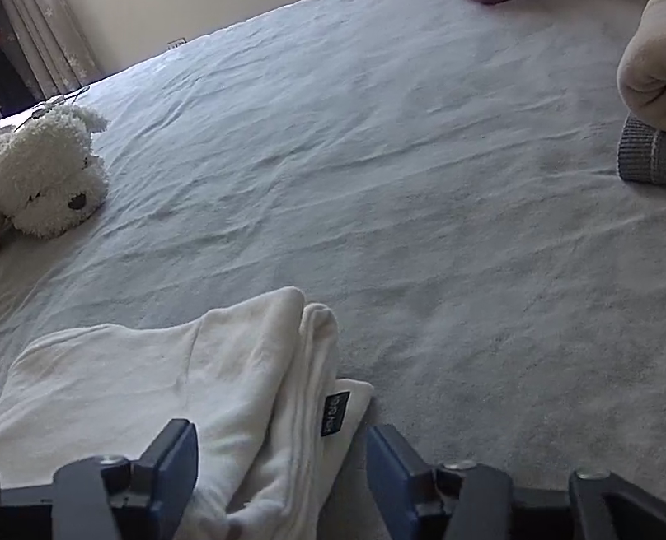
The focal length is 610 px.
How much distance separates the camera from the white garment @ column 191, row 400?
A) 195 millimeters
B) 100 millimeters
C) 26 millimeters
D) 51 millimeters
A
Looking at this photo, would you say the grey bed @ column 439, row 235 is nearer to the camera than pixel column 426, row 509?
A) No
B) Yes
A
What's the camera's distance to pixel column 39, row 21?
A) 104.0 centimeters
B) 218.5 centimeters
B
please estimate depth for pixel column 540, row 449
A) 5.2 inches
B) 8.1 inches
B
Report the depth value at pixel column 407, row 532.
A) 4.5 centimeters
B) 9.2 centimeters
B
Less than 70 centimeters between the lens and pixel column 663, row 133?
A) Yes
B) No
A
